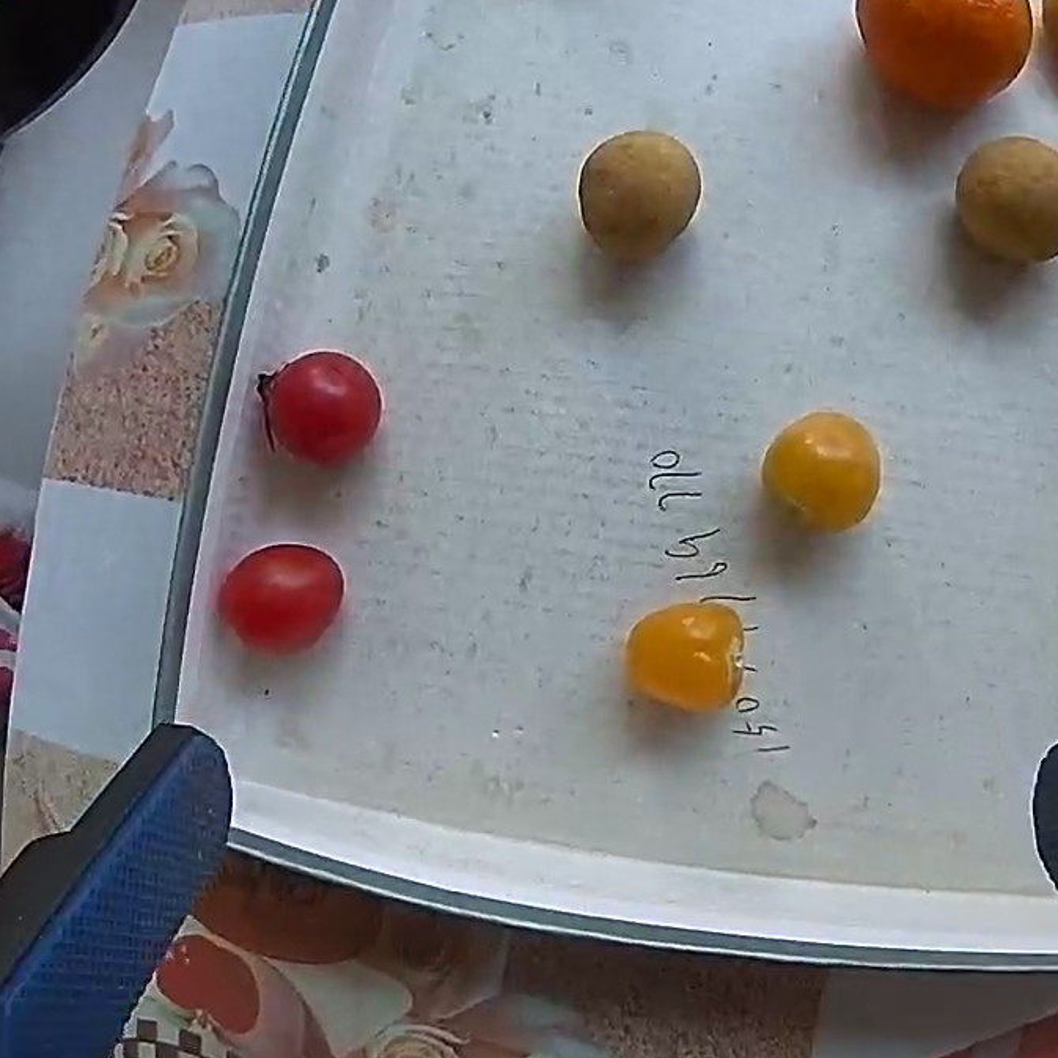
**Question:** For the log: distance between the yellow tomato at x=822, y=462 and the orange at x=945, y=14? A rough figure will do.
**Answer:** That's roughly 4 inches.

**Question:** narrower than 2 inches, the yellow tomato at x=822, y=462? Return a boolean.
**Answer:** true

**Question:** What's the z-distance of the yellow tomato at x=822, y=462 from the camera? A rough figure will do.
**Answer:** Maybe 7 inches.

